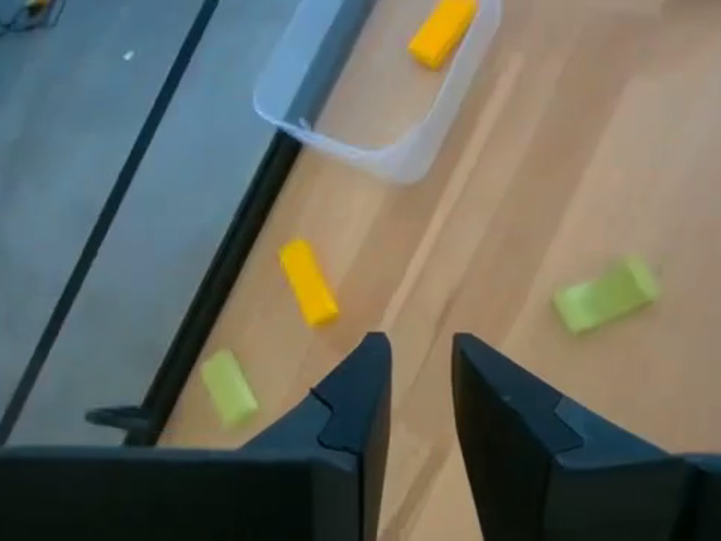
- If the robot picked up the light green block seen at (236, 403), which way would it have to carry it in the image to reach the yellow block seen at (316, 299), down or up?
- up
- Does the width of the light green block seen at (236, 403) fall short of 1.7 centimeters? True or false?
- false
